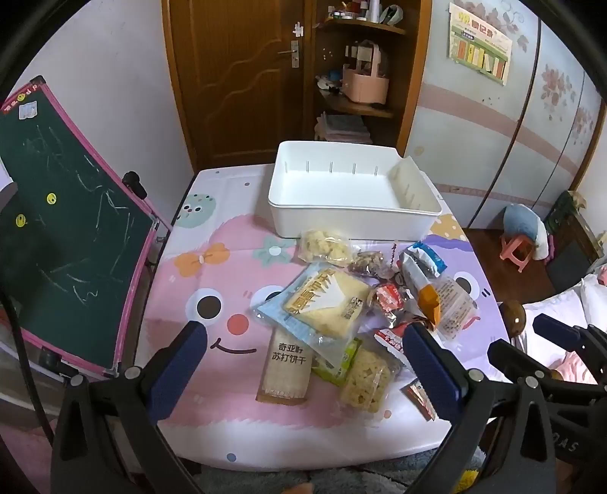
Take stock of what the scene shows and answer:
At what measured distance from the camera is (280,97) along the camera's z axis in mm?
1236

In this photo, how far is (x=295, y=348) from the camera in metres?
0.295

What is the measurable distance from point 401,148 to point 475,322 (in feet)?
2.819

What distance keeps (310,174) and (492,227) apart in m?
1.706

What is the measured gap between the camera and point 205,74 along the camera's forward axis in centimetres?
103.2

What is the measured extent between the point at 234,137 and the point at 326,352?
1.590 metres

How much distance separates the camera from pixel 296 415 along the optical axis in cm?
25.0

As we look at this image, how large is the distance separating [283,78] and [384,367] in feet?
5.025

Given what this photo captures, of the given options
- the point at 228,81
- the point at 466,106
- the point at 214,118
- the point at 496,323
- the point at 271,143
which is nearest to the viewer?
the point at 496,323

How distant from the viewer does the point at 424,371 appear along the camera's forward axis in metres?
0.081

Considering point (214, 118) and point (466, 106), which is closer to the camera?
point (466, 106)

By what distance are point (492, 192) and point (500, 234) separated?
21.37 inches

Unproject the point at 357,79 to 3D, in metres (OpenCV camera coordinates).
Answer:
(0.248, -0.785, 0.790)

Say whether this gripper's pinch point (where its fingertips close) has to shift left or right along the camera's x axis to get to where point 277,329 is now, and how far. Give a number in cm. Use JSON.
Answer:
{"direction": "left", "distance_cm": 3.4}

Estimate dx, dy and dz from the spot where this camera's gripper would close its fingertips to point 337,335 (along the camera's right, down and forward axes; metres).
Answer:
(0.045, 0.065, 0.153)

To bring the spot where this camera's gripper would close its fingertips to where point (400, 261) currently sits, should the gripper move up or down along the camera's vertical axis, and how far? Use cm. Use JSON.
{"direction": "up", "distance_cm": 2.8}

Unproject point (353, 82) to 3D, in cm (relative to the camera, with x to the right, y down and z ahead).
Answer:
(23.1, -79.0, 81.7)

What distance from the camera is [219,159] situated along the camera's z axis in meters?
1.568

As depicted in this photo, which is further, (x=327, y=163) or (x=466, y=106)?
(x=466, y=106)

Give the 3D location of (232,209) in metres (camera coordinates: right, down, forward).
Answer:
(-0.148, -0.102, 0.479)

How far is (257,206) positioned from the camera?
0.485 m

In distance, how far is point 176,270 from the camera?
38.5cm

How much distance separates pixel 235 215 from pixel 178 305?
0.219 m

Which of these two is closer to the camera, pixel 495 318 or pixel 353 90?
pixel 495 318

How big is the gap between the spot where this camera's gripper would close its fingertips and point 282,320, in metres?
0.175

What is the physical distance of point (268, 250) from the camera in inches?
16.27

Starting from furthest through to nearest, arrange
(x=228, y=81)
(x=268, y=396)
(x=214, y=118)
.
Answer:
1. (x=214, y=118)
2. (x=228, y=81)
3. (x=268, y=396)
